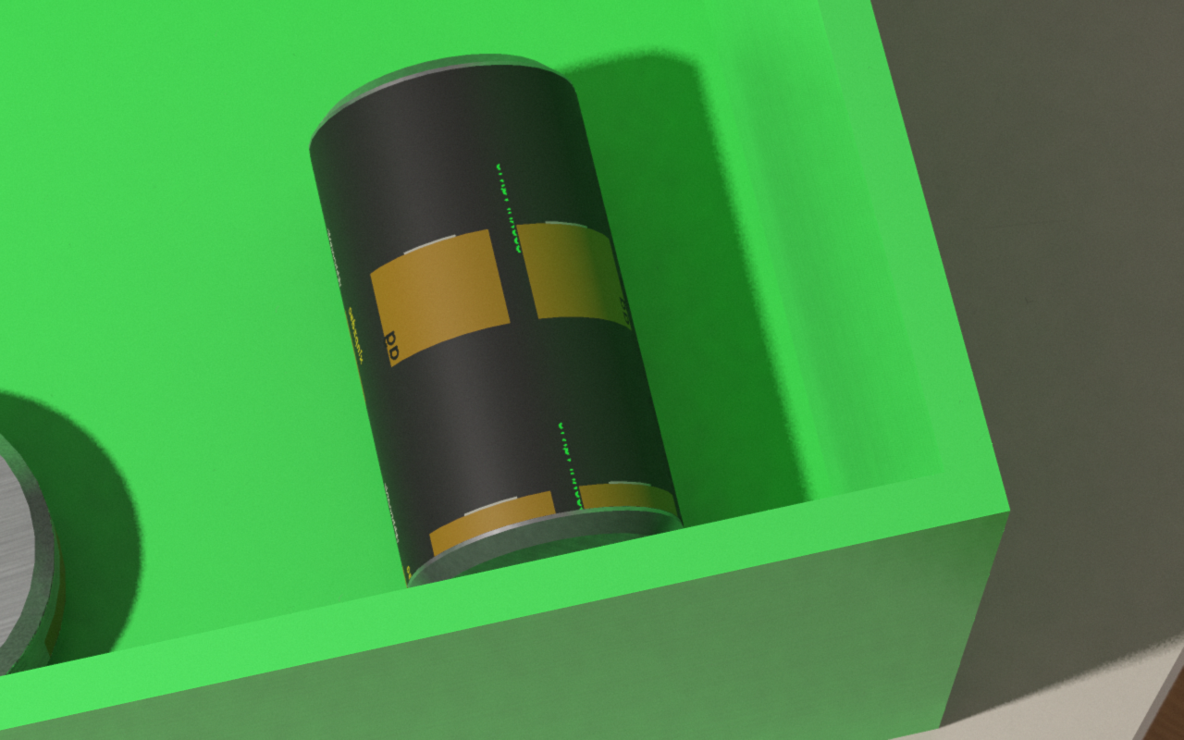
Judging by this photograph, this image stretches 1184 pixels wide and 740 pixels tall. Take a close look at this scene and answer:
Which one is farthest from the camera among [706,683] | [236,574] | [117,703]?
[236,574]

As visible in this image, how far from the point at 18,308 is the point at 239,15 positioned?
95 mm

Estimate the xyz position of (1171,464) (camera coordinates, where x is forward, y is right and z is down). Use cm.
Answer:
(106.7, 14.1, 2.3)

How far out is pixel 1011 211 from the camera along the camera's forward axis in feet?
3.573

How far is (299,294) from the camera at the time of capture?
42.37 inches

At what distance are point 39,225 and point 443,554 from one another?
0.508 feet

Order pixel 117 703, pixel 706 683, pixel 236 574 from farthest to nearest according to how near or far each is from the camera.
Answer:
pixel 236 574
pixel 706 683
pixel 117 703

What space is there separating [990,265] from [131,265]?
0.696 feet

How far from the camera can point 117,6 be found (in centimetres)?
110.2

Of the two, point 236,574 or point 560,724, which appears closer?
point 560,724

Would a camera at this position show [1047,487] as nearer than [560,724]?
No

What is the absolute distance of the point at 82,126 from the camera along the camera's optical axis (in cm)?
109.1

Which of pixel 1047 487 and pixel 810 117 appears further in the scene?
pixel 1047 487

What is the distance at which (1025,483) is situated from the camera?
1.065 metres

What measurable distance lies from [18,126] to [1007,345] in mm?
252

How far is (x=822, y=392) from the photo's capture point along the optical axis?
104.0 cm

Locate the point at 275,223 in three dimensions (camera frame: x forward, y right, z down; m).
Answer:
(1.083, -0.078, -0.036)

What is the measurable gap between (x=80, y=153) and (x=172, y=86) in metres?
0.029

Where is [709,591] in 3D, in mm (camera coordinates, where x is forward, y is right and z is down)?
(889, 24, 45)

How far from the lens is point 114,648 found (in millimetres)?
1045

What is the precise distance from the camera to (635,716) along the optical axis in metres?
0.969

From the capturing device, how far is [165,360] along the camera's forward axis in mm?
1070

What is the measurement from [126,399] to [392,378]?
0.086m
